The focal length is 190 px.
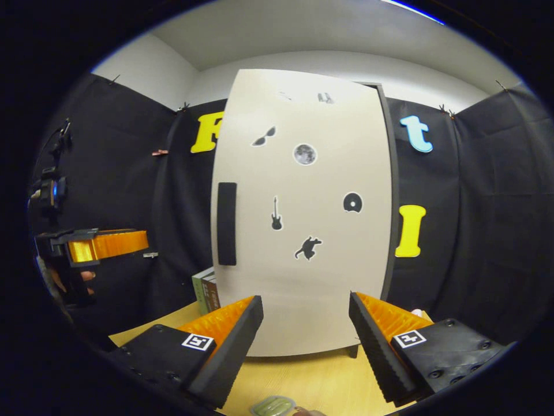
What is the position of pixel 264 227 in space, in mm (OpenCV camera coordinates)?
(-22, 37, 304)

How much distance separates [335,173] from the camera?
31.2 centimetres

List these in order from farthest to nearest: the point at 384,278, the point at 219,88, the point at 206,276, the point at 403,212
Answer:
the point at 219,88 → the point at 403,212 → the point at 206,276 → the point at 384,278

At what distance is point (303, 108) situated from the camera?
1.009ft

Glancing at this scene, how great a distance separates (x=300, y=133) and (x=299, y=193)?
12.5 centimetres

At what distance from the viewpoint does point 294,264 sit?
12.05 inches

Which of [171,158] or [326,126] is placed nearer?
[326,126]

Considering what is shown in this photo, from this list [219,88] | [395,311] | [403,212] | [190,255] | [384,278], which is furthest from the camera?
[219,88]

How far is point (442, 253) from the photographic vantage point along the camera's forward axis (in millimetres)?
604

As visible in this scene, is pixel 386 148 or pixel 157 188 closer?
pixel 386 148

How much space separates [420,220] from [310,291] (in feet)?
2.240

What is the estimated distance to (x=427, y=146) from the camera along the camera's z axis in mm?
643

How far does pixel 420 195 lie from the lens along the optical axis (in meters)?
0.652

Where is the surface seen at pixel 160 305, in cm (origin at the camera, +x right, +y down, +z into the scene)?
(-80.4, 70.2, 87.5)

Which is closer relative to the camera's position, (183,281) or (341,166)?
(341,166)

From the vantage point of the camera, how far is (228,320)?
9.9 centimetres

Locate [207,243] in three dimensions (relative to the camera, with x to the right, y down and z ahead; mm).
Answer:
(-350, 195, 862)

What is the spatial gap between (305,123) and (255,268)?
0.307 metres

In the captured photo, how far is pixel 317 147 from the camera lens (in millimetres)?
310

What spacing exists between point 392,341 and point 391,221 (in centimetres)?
31.1

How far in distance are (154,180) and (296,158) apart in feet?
3.385

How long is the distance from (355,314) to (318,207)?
0.221 m

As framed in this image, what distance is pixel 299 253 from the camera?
307mm
